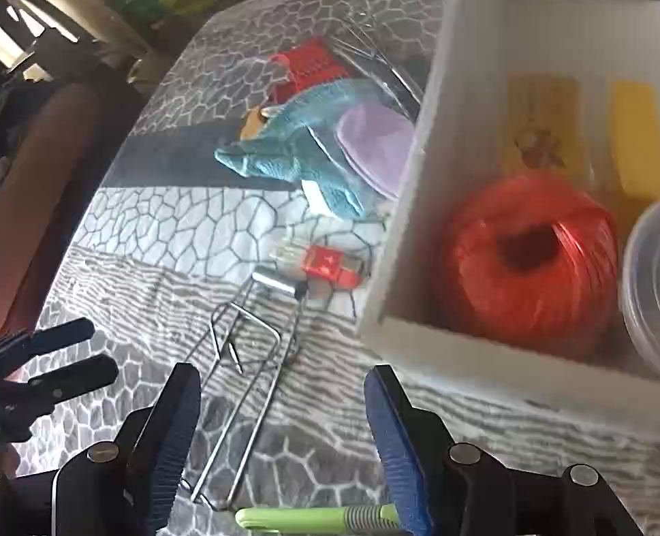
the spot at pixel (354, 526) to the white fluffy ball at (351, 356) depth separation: no white fluffy ball visible
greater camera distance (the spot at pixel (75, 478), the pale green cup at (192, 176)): no pale green cup in view
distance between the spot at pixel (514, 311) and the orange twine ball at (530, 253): 2.6cm
